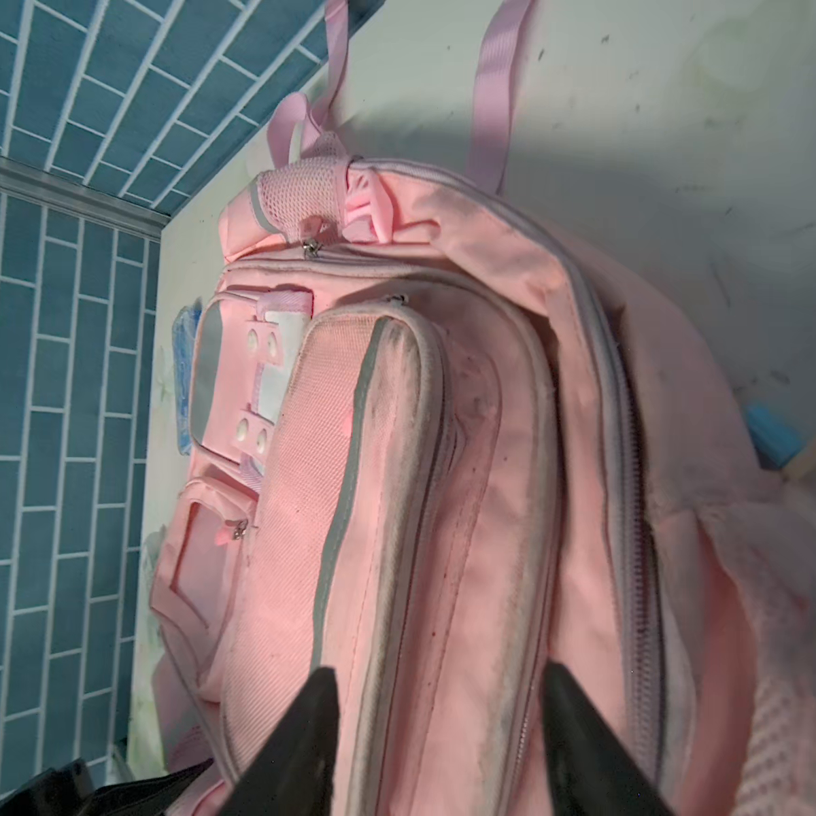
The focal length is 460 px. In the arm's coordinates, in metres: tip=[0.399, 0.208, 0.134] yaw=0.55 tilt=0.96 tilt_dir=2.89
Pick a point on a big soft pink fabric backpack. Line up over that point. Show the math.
Big soft pink fabric backpack: at (477, 494)
Going straight down, the gripper lands at: (560, 637)
Error right in the image ~ -0.028 m
Error up in the image ~ 0.038 m
Image right, in the arm's axes = (cos(yaw), sin(yaw)) = (cos(0.55), sin(0.55)) = (0.853, 0.523)
Image up, in the arm's axes = (-sin(yaw), cos(yaw)) = (-0.523, 0.853)
Move = error right * image right + error up * image up = -0.028 * (0.853, 0.523) + 0.038 * (-0.523, 0.853) = (-0.044, 0.018) m
Target = tip + move = (0.399, 0.208) + (-0.044, 0.018) = (0.355, 0.226) m
Length of the move = sqrt((-0.044)**2 + 0.018**2) = 0.048 m
Lined up to begin with (within 0.02 m)? 0.048 >= 0.02, so no
